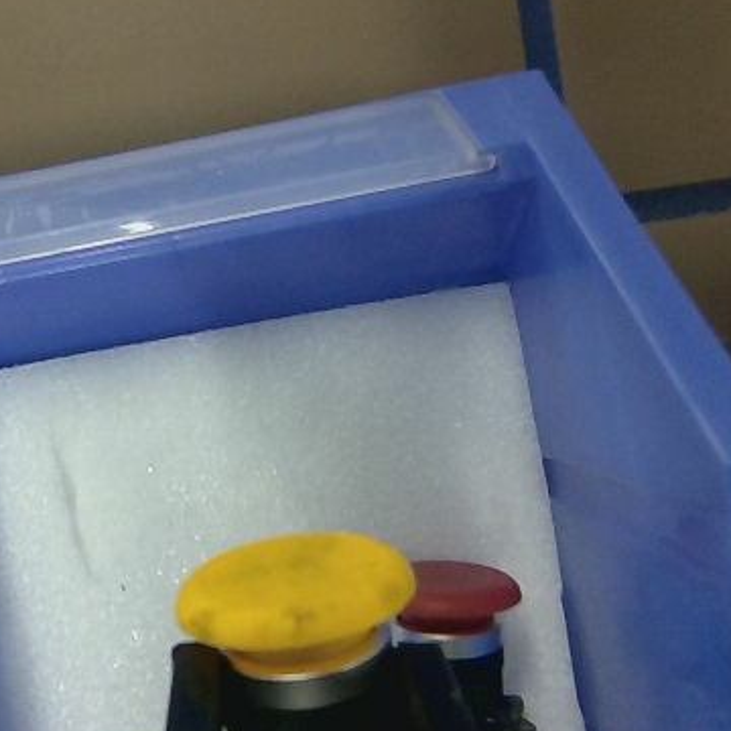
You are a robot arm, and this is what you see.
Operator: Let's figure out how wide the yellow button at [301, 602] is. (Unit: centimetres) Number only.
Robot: 3.9
